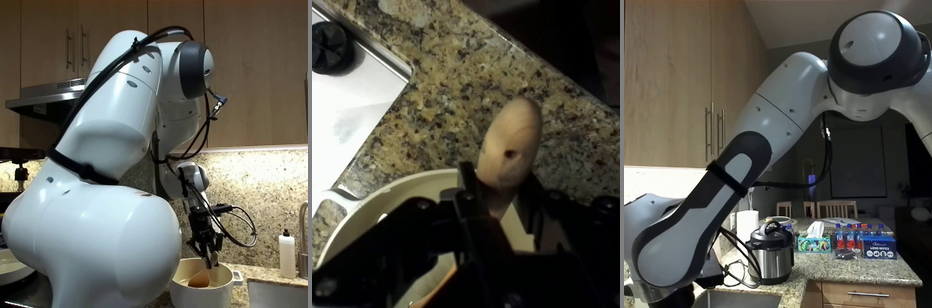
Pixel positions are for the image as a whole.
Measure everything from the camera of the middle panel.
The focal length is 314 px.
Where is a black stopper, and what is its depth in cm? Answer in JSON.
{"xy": [324, 48], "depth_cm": 49.4}
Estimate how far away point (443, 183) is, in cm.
25.9
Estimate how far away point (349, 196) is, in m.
0.263
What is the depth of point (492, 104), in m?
0.343
